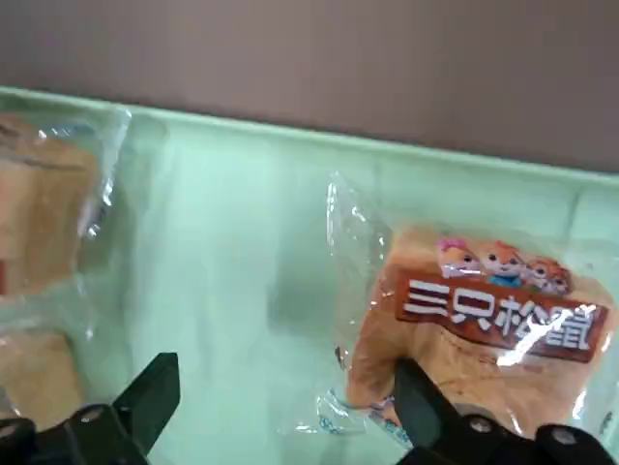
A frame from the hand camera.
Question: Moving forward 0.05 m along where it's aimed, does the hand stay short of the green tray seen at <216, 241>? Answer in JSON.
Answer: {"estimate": false}

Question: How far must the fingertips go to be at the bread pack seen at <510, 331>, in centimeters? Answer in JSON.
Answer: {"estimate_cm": 8.4}

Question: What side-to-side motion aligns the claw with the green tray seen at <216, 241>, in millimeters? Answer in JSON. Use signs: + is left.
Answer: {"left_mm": 39}

